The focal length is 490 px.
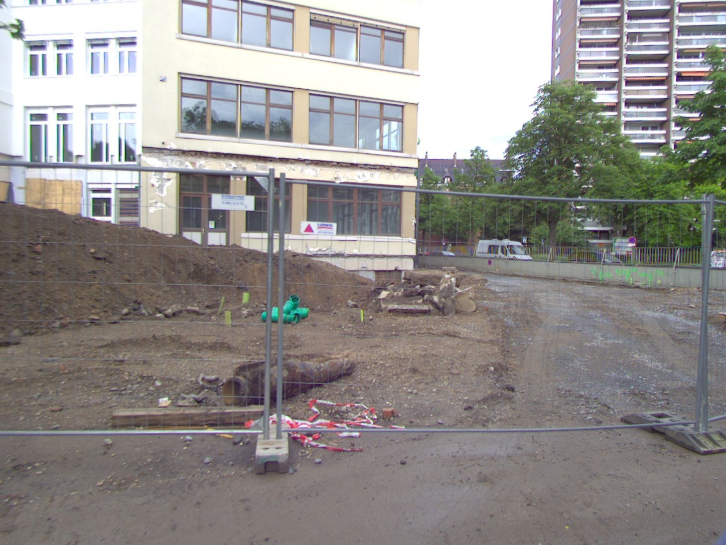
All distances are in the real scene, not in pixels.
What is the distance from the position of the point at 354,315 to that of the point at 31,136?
2849 cm

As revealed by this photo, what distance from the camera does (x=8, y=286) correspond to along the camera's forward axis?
845 centimetres

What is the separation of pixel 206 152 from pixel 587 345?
61.1ft

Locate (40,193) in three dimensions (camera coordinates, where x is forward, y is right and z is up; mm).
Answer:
(28067, -18291, 4296)

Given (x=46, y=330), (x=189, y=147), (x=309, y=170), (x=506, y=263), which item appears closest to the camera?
(x=46, y=330)

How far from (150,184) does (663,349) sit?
65.7 ft

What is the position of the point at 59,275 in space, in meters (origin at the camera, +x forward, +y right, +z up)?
(9.17, -5.60, -0.05)

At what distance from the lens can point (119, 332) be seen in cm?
792

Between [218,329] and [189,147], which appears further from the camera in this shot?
[189,147]

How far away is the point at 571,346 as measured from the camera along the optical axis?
857 cm

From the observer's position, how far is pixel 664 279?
2214 centimetres

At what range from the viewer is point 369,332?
29.2 ft

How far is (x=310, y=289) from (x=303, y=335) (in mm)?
4869

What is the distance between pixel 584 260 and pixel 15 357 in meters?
26.0

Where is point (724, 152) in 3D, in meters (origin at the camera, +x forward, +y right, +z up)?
(22.17, 16.38, 5.22)

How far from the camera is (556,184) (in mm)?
31260

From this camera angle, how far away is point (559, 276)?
28301 millimetres

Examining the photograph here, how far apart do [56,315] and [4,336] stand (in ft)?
3.43

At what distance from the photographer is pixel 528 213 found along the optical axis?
114 feet

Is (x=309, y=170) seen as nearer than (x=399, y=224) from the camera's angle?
Yes

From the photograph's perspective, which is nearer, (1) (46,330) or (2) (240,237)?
(1) (46,330)

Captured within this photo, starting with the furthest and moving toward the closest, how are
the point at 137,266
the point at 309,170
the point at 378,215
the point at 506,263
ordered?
the point at 506,263, the point at 378,215, the point at 309,170, the point at 137,266

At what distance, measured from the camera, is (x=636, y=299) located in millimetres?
16645
